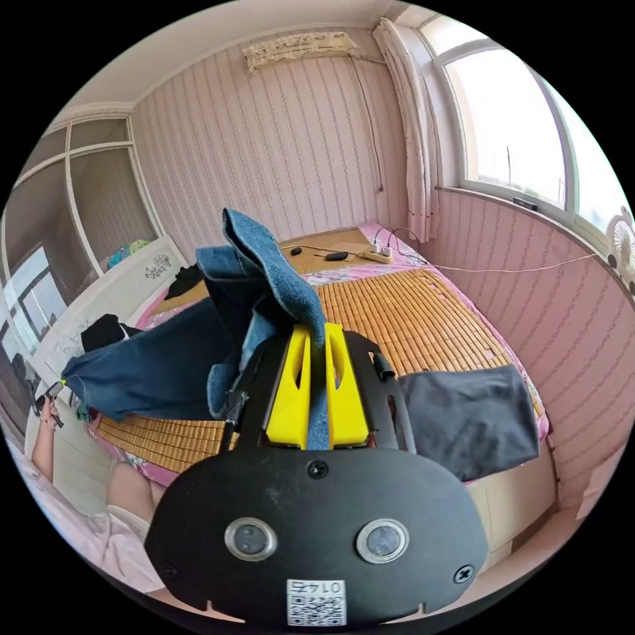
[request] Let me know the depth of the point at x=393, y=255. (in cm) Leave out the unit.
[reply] 115.6
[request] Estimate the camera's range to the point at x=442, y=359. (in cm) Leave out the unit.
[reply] 53.5
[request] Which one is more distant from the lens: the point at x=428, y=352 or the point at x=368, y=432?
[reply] point at x=428, y=352
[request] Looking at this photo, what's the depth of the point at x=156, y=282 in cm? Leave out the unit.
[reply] 152.4
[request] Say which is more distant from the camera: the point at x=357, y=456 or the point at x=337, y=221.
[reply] point at x=337, y=221
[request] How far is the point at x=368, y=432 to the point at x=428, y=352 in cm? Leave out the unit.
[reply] 62.3
